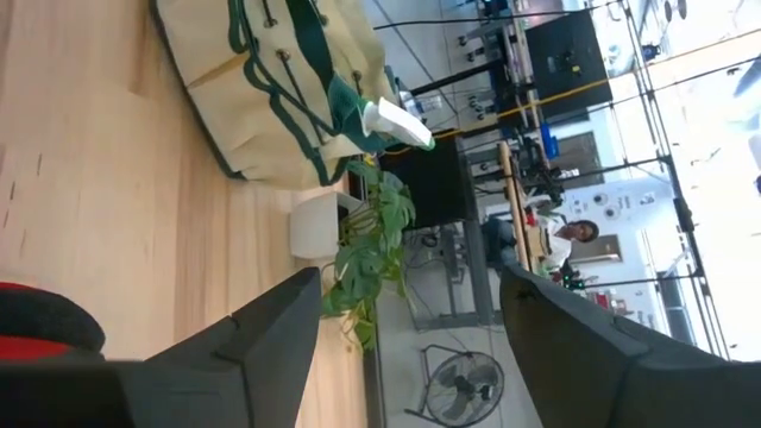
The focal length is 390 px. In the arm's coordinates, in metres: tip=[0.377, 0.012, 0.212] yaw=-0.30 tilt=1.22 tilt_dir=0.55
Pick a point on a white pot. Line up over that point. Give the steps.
White pot: at (316, 226)
Going straight down, the gripper lands at: (80, 325)
Gap right in the image ~ 0.185 m
Gap up in the image ~ 0.121 m
Image right, in the arm's axes = (cos(yaw), sin(yaw)) = (cos(-0.30), sin(-0.30)) = (0.955, -0.296)
Image up, in the arm's axes = (-sin(yaw), cos(yaw)) = (0.296, 0.955)
Move = gap right * image right + gap up * image up = 0.185 * (0.955, -0.296) + 0.121 * (0.296, 0.955) = (0.212, 0.061) m
New position = tip + move = (0.377, 0.012) + (0.212, 0.061) = (0.589, 0.073) m
Length of the move = sqrt(0.212**2 + 0.061**2) = 0.221 m
Lined up before the move (within 0.02 m)? 0.221 >= 0.02, so no
